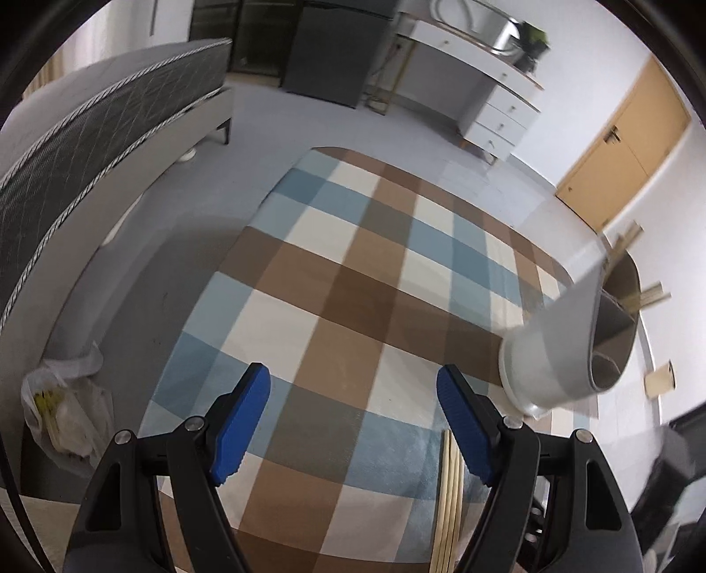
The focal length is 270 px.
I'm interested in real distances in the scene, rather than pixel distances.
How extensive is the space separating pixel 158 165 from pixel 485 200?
4.561 feet

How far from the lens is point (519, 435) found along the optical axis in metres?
0.064

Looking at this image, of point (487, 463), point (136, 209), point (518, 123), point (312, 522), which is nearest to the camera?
point (487, 463)

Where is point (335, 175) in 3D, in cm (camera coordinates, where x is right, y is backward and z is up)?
(-2.3, -34.7, 17.3)

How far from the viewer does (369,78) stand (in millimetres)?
1187

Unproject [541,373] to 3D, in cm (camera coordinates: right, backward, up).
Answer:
(17.6, -20.3, -6.8)

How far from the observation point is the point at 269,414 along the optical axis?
0.184 metres

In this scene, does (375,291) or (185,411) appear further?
(375,291)

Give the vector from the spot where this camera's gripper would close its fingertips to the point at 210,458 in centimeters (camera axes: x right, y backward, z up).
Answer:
(-4.0, 7.1, -1.0)

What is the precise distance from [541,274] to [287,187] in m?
0.434

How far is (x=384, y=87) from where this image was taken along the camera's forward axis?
151.2cm

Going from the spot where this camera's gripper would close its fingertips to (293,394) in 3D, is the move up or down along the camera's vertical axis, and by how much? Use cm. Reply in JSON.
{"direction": "down", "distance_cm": 3.7}

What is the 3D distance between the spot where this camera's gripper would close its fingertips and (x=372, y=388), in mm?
96

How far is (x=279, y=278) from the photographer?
24.3 centimetres

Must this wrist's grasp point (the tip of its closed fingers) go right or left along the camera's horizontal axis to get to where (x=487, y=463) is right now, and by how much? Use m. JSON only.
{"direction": "right", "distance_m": 0.040}

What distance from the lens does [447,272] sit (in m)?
0.313

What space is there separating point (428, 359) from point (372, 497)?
0.135m

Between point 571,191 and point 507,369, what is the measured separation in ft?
8.964

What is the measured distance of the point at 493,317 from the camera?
0.302 meters

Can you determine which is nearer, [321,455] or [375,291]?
[321,455]

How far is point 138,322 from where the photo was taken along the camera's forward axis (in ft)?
1.574

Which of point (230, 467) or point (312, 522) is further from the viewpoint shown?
point (312, 522)

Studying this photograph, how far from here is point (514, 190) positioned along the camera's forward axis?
58.20 inches

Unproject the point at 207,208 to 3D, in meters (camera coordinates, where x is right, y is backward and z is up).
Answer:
(-0.424, -0.685, 0.272)

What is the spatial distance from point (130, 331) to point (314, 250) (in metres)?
0.518

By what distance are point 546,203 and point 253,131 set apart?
207.9 cm

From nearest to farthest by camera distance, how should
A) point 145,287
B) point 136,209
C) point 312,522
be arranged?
point 312,522 < point 145,287 < point 136,209
